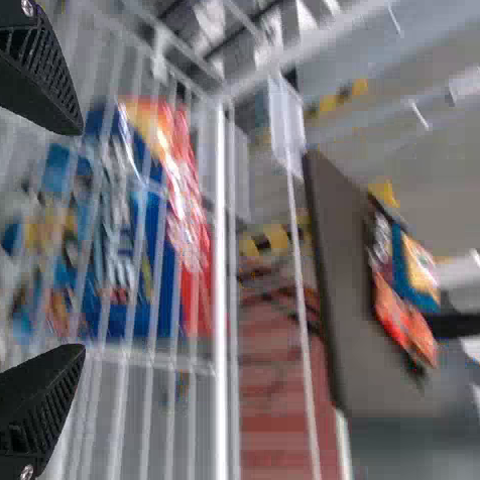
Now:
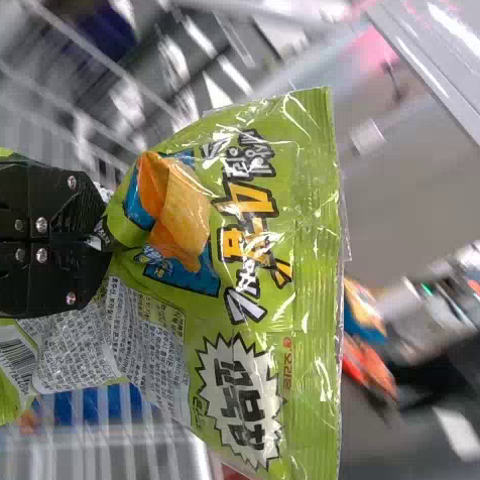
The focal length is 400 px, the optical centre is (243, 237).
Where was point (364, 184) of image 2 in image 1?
[452, 139]
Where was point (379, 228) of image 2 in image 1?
[458, 191]
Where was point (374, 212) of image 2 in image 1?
[456, 172]
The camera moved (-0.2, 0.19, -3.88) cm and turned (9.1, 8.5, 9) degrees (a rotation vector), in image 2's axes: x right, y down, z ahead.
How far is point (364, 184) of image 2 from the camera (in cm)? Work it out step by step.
Match in image 1: (452, 139)
Lens distortion: small
Without the rotation = (452, 139) rotated by (-9.1, -8.5, -9) degrees = (365, 184)
Parallax in x = 365 - 364 = 1 px, too small to triangulate
Depth by eye ≈ 163.9 cm
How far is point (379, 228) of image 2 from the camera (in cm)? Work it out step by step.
Match in image 1: (458, 191)
Lens distortion: small
Without the rotation = (458, 191) rotated by (-9.1, -8.5, -9) degrees = (381, 229)
Parallax in x = 381 - 379 = 2 px, too small to triangulate
Depth by eye ≈ 179.1 cm
